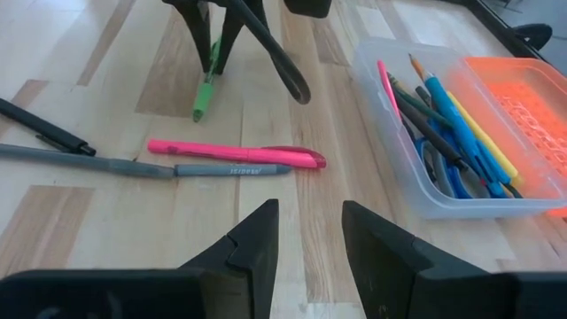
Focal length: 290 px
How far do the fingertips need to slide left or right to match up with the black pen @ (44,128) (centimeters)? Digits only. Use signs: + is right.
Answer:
-17.9
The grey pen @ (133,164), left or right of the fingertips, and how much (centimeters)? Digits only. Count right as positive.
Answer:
-11.6
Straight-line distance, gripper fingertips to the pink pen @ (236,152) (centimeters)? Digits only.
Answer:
12.6
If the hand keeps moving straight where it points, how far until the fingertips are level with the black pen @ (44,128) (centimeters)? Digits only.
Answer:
10.0
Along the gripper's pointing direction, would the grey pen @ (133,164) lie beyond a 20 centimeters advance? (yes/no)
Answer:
no
